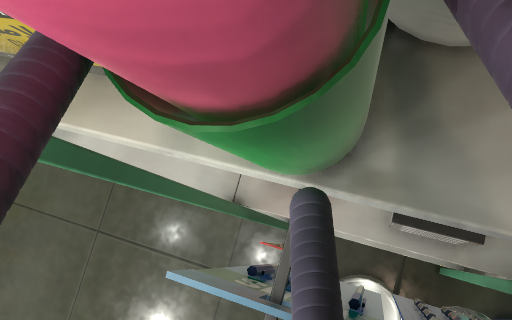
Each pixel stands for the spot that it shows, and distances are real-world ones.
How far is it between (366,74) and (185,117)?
0.058 m

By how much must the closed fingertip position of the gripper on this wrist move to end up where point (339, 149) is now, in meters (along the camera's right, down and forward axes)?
(0.028, 0.024, 0.028)

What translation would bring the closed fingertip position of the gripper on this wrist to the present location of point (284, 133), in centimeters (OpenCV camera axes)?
(0.3, 2.2, -3.0)

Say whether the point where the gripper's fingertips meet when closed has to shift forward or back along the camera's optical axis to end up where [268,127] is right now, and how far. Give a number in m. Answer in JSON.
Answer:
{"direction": "back", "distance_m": 0.039}

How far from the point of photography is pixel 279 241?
157.5cm

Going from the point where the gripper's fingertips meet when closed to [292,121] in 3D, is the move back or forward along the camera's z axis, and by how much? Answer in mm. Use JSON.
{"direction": "back", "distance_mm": 38}

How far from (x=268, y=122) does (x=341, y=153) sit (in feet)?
0.290

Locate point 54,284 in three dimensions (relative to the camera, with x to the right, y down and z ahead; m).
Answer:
(-0.849, 0.525, 1.790)

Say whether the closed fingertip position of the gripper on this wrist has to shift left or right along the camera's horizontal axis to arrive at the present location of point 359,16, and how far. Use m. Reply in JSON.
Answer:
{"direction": "right", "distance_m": 0.019}

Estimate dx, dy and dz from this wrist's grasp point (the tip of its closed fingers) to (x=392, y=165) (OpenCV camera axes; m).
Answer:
(0.054, 0.031, 0.045)

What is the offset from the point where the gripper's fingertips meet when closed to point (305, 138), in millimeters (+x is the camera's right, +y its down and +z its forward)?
(10, 22, -16)

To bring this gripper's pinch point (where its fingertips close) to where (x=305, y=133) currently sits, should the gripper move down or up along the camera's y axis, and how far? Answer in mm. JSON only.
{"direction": "down", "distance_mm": 21}

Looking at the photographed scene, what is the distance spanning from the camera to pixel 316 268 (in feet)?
0.469

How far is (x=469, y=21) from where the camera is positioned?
0.233ft

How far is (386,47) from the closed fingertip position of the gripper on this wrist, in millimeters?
83

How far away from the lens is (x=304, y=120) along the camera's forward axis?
10.4 centimetres

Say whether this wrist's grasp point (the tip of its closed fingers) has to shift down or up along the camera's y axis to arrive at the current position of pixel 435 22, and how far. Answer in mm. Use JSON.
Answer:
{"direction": "up", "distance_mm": 25}

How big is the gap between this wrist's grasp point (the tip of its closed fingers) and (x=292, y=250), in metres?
0.065

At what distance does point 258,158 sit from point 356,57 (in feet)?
0.192

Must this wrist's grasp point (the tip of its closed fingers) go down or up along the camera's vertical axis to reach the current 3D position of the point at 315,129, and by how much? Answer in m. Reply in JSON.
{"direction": "down", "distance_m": 0.020}
